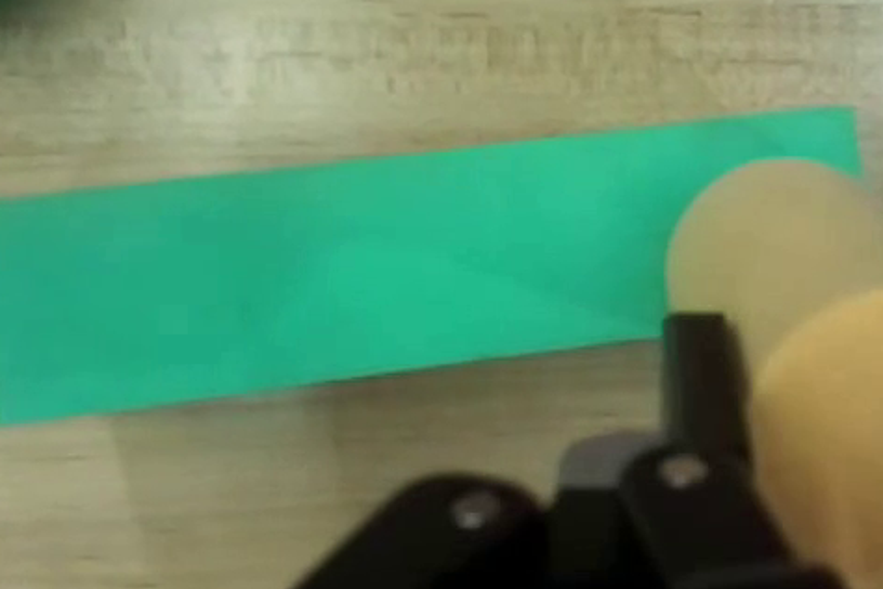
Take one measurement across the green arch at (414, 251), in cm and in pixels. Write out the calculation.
Physical size ≈ 3.6 cm
Opposite edges: (403, 156), (429, 368)
Size in pixels = √((429 − 403)² + (368 − 156)²) = 214 px
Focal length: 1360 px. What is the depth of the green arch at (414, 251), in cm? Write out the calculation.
Distance from the camera = focal length × physical size ÷ size in pixels = 1360 × 3.6 ÷ 214 = 22.9 cm
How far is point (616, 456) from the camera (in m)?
0.140
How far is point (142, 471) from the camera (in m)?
0.295
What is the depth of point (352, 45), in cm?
30.0
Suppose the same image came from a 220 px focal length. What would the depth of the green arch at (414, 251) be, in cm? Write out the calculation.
Distance from the camera = focal length × physical size ÷ size in pixels = 220 × 3.6 ÷ 214 = 3.7 cm
